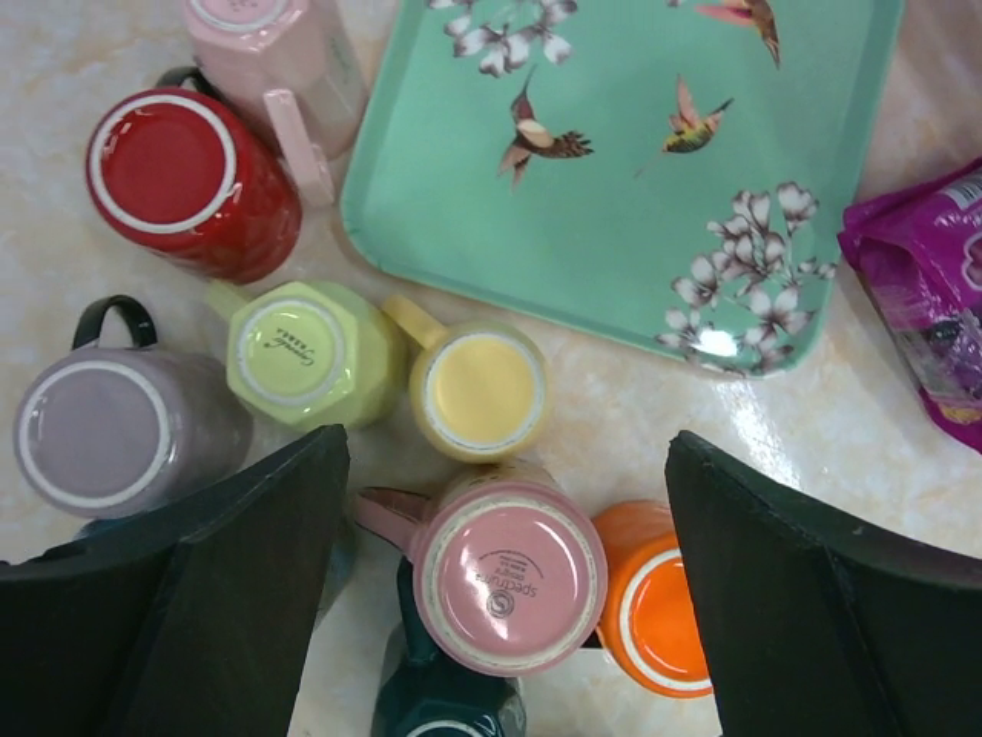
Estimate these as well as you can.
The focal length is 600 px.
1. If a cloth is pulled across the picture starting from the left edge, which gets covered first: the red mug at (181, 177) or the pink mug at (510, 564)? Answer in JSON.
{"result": "the red mug"}
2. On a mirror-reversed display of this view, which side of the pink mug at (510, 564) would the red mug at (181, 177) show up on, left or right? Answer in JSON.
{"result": "right"}
